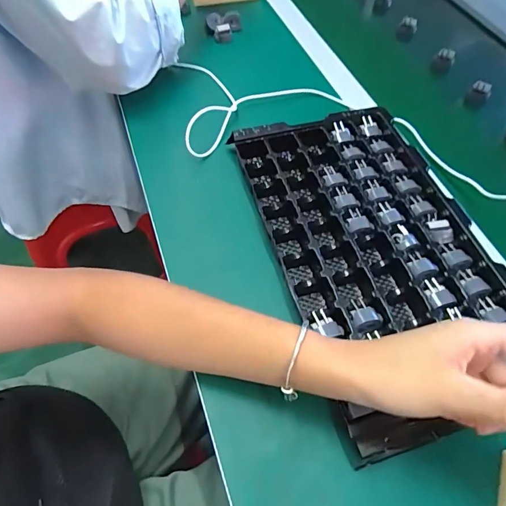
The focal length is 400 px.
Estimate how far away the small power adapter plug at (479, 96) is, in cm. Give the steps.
Edges: (487, 82), (469, 107)
True span ≈ 4.5 cm
Apparent span = √((487 − 469)² + (107 − 82)²) = 31 px
Depth = focal length × true span ÷ apparent span = 400 × 4.5 ÷ 31 = 58.1 cm
